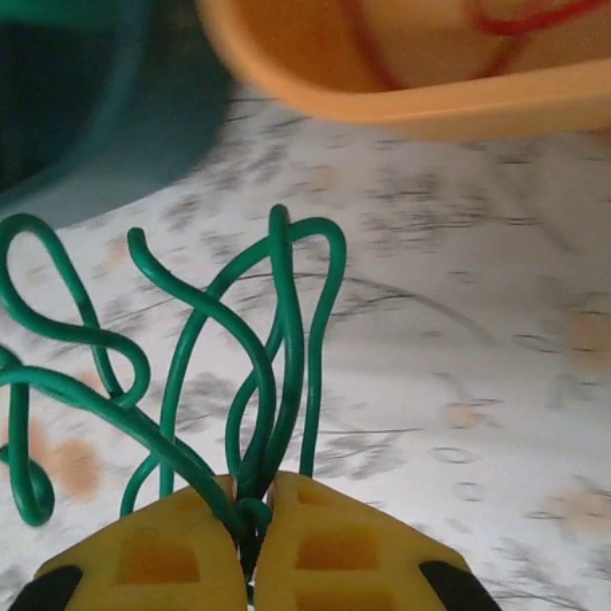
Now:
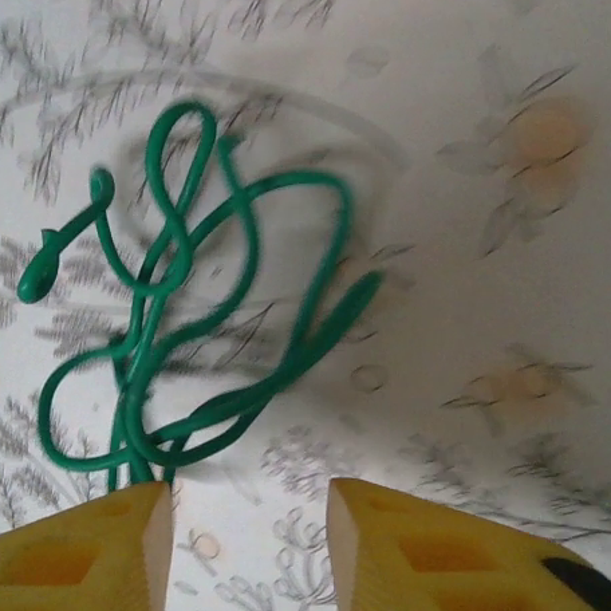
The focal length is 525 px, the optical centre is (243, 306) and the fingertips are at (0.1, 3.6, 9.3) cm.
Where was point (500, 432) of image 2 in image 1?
[573, 541]
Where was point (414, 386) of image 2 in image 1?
[504, 500]
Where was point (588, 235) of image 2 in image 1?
out of view
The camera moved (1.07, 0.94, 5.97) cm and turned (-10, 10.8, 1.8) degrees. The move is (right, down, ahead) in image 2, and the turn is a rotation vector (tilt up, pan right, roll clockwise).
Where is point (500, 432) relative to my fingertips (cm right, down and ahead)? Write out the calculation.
Match in image 1: (573, 541)
Lens distortion: small
With the camera's turn undone = (573, 541) rotated by (10, -10.8, -1.8) degrees = (439, 415)
Parallax in x = 439 − 500 = -61 px
Pixels from centre = 439 − 243 = 196 px
Depth = (focal length × move right − pixels from centre × move ahead) ÷ parallax = (525 × 1.07 − 196 × 5.97) ÷ (-61) = (561.75 − 1170.12) ÷ (-61) = -608.37 ÷ (-61) = 10.0 cm
Right of the camera = (x − centre x) × depth ÷ focal length = (500 − 243) × 10.0 ÷ 525 = 4.9 cm
Down from the camera = (y − centre y) × depth ÷ focal length = (432 − 306) × 10.0 ÷ 525 = 2.4 cm
Offset = (right, down, depth) − fingertips = (4.9, 2.4, 10.0) − (0.1, 3.6, 9.3) = (4.8, -1.2, 0.7) cm
Between the fingers? maybe
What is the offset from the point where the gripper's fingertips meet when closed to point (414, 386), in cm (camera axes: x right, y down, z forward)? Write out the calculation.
Match in image 1: (504, 500)
Lens distortion: small, but there's too little parallax to triangulate reliably
Depth by eye ≈ 10.9 cm
Right of the camera = (x − centre x) × depth ÷ focal length = (414 − 243) × 10.9 ÷ 525 = 3.6 cm
Down from the camera = (y − centre y) × depth ÷ focal length = (386 − 306) × 10.9 ÷ 525 = 1.7 cm
Offset = (right, down, depth) − fingertips = (3.6, 1.7, 10.9) − (0.1, 3.6, 9.3) = (3.5, -1.9, 1.6) cm
Between the fingers? no
